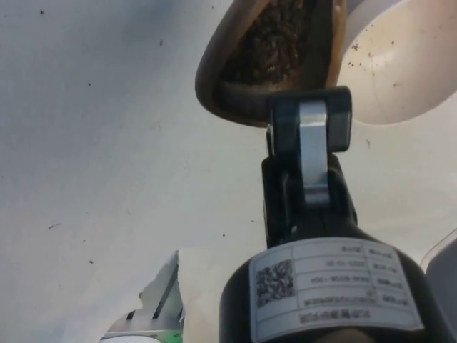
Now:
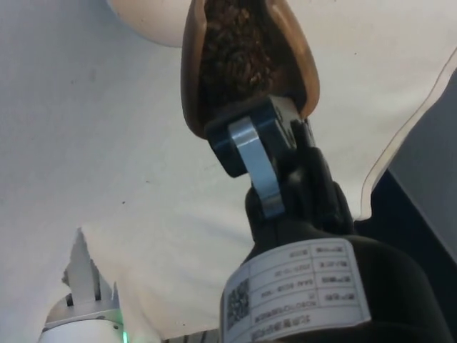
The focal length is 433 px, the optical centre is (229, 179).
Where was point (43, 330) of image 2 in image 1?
[101, 338]
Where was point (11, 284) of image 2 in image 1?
[94, 289]
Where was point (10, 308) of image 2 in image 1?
[80, 312]
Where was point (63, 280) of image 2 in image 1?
[140, 295]
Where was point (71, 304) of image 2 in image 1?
[129, 318]
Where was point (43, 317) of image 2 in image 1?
[107, 326]
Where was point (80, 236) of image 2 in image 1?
[174, 258]
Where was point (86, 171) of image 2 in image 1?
[211, 204]
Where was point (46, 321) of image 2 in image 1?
[108, 331]
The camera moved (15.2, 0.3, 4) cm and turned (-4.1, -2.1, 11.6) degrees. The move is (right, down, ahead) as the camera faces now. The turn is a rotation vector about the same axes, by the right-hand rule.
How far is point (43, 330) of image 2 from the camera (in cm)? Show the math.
Same point in image 1: (101, 338)
Lens distortion: small
Without the rotation = (101, 338) rotated by (4.1, 2.1, -11.6) degrees = (151, 323)
Shift in x = 151 - 43 = 108 px
Pixels from centre = 151 - 229 = -78 px
Depth = (focal length * move right - pixels from centre * move ahead) / shift = (433 * 15.2 - (-78) * 4) / 108 = (6581.6 - (-312)) / 108 = 6893.6 / 108 = 63.8 cm
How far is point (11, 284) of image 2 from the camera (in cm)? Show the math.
Same point in image 1: (94, 289)
Lens distortion: small
Without the rotation = (94, 289) rotated by (4.1, 2.1, -11.6) degrees = (134, 278)
Shift in x = 134 - 11 = 123 px
Pixels from centre = 134 - 229 = -95 px
Depth = (focal length * move right - pixels from centre * move ahead) / shift = (433 * 15.2 - (-95) * 4) / 123 = (6581.6 - (-380)) / 123 = 6961.6 / 123 = 56.6 cm
